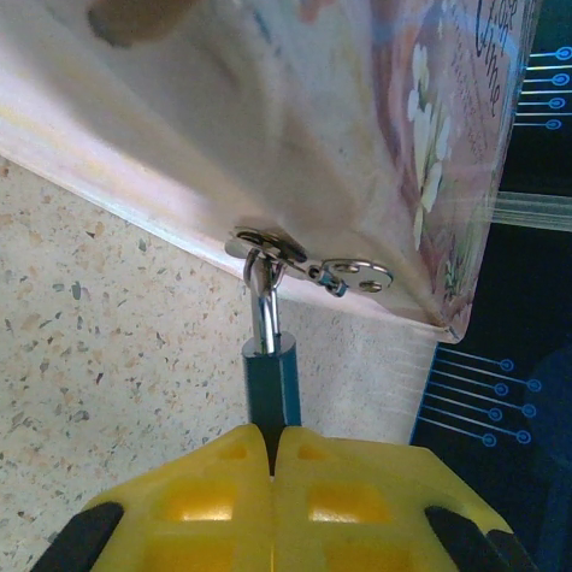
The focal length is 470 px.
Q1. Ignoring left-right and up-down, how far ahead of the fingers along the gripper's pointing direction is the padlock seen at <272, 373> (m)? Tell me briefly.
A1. The padlock seen at <272, 373>: 0.006 m.

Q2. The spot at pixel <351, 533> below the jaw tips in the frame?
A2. Yes.

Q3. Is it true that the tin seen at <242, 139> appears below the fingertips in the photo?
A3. No.

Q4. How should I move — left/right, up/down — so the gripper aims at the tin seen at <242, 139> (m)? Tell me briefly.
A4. Slide 0.004 m to the left and 0.062 m up.

